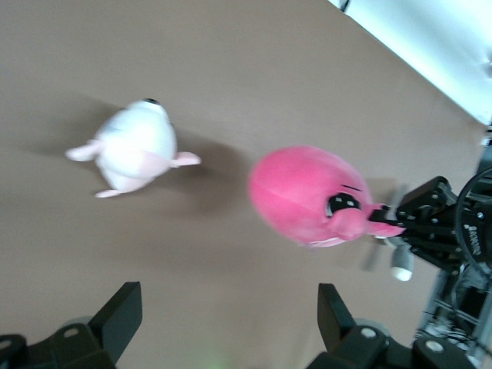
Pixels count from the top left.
- Estimate the distance between the camera and the pink toy at (320,192).
[A] 398 mm [B] 769 mm
- [A] 398 mm
- so is the pink toy at (320,192) left of the tool tip or what
[A] Yes [B] No
- [B] No
- Along the gripper frame's vertical axis, how far is the pink toy at (320,192) from where the gripper points?
[A] 35 mm up [B] 35 mm down
- [A] 35 mm up
